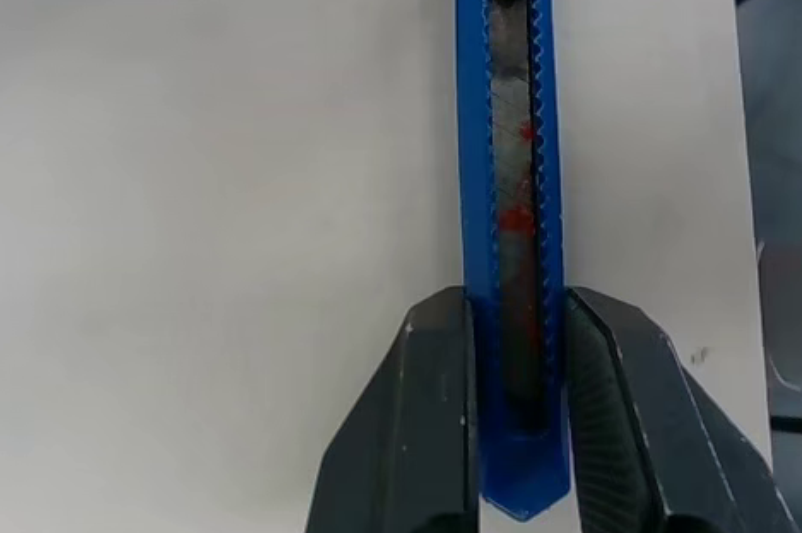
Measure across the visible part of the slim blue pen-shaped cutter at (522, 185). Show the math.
Actual size ≈ 1.5 cm
Opposite edges: (461, 188), (560, 184)
Apparent size = √((560 − 461)² + (188 − 184)²) = 99 px
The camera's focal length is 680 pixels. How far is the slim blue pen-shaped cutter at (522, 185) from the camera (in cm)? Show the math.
Distance from the camera = focal length × actual size / apparent size = 680 × 1.5 / 99 = 10.3 cm
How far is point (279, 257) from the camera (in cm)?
11.2
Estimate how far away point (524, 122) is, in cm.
10.0
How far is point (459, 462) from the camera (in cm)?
6.2
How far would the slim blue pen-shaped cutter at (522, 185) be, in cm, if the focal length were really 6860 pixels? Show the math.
Distance from the camera = focal length × actual size / apparent size = 6860 × 1.5 / 99 = 103.9 cm
